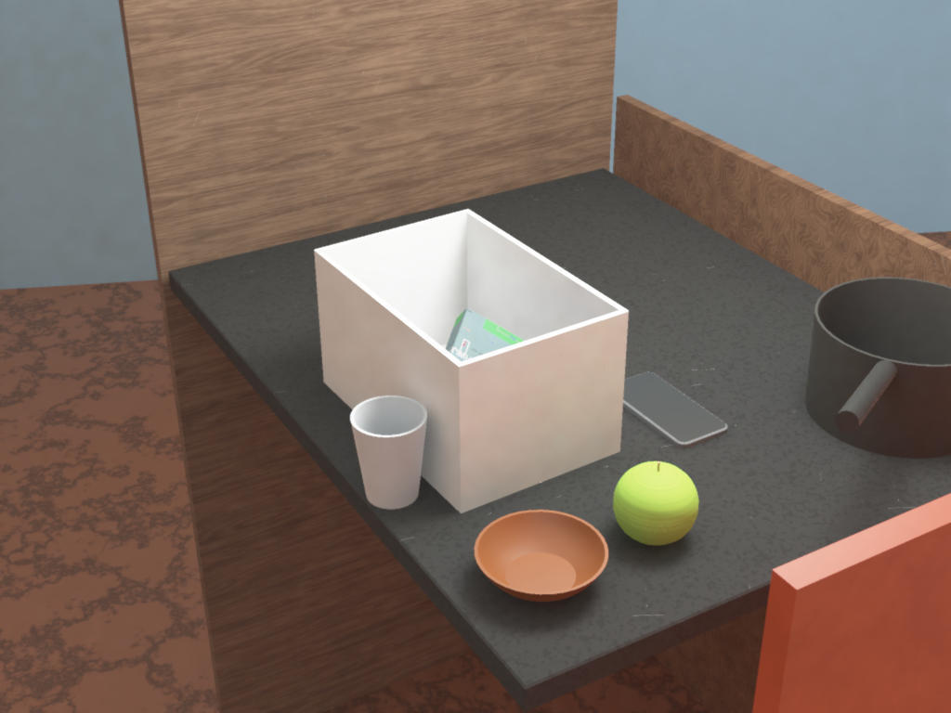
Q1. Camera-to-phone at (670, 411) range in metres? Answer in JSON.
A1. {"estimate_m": 1.45}

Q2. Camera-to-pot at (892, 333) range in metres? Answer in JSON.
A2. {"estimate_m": 1.53}

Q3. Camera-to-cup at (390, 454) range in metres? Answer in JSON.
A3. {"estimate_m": 1.27}

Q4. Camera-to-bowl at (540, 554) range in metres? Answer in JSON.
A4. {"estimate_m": 1.24}

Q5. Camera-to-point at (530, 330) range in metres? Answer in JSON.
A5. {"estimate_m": 1.48}

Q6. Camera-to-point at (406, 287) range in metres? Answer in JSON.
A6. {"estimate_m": 1.52}

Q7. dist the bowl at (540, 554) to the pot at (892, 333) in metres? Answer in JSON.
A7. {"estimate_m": 0.55}

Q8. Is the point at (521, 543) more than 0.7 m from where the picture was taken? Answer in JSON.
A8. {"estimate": true}

